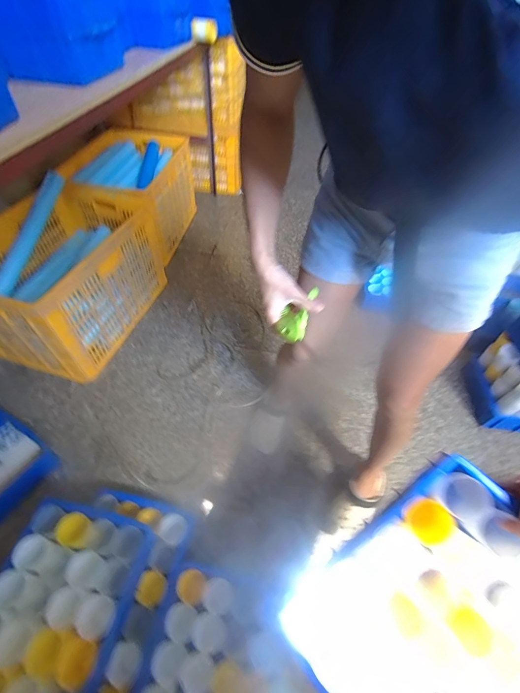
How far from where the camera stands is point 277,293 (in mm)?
487

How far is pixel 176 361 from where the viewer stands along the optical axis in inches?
47.11

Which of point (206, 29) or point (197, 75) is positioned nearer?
point (206, 29)

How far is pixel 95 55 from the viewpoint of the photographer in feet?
2.71

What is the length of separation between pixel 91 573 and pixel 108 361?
71.4cm

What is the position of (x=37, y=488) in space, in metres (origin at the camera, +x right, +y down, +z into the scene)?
(-0.622, 0.396, 0.861)

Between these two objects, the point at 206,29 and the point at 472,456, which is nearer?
the point at 472,456

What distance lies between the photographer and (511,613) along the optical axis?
438 millimetres

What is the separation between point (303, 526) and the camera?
85.7 centimetres

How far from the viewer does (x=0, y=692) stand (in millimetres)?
517

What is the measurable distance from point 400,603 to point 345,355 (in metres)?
0.81

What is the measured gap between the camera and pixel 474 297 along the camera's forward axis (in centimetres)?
47.6

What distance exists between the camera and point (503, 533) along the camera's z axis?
0.42m

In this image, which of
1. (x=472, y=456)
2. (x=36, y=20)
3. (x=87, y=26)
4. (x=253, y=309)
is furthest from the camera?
(x=253, y=309)

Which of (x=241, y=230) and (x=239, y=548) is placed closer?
(x=239, y=548)

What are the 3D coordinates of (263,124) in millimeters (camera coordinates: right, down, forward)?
(5, -283, 393)

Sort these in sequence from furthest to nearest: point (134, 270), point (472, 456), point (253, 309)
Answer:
point (253, 309) > point (134, 270) > point (472, 456)

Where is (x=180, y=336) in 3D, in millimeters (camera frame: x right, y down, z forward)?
(-326, -42, 1271)

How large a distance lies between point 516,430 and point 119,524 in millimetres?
1218

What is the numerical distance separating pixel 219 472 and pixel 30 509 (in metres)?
0.50

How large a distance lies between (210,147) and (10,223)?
1.13 meters

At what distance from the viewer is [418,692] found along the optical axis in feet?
1.40

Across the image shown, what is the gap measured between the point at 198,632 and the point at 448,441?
0.89 meters
